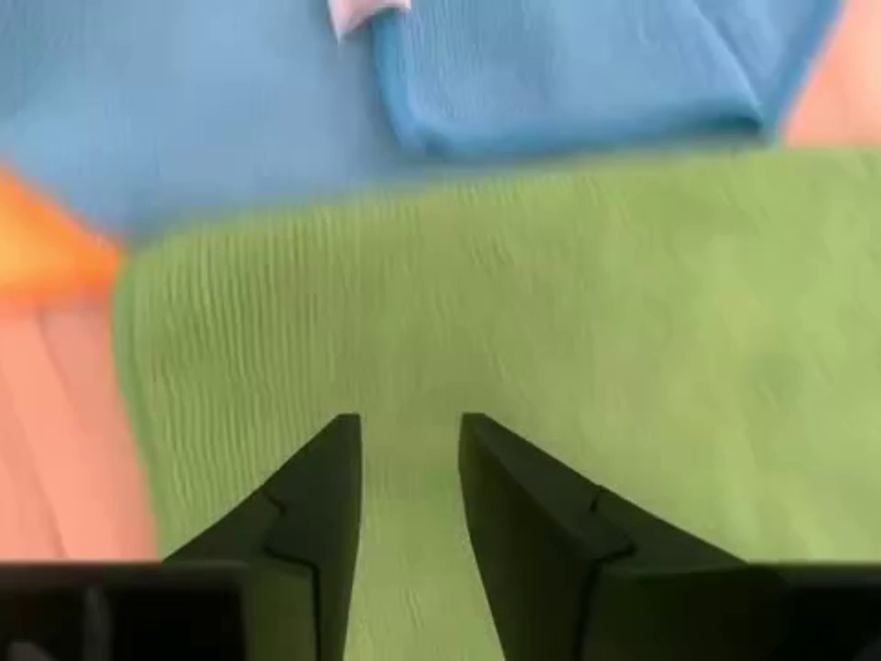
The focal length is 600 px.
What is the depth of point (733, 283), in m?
0.147
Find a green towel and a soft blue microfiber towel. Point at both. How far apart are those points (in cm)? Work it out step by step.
Green towel: at (683, 311), depth ≈ 14.6 cm
Soft blue microfiber towel: at (516, 76), depth ≈ 14.2 cm
Gap across the image ≈ 7.0 cm
Depth gap = 14.6 - 14.2 = 0.4 cm
Straight-line distance = √(gap across the image² + depth gap²) = √(7.0² + 0.4²) = 7.0 cm
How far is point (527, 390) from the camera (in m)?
0.145
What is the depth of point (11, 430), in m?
0.156
